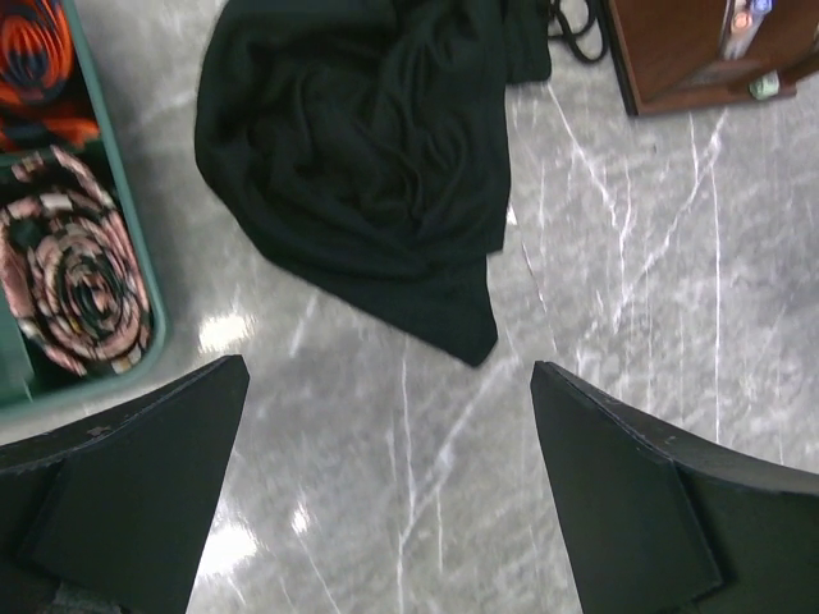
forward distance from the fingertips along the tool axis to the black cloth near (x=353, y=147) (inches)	7.5
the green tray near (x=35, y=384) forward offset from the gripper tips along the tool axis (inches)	1.3
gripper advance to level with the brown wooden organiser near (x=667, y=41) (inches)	12.8
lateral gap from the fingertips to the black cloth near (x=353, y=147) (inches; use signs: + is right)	-1.2
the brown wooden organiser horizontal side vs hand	right
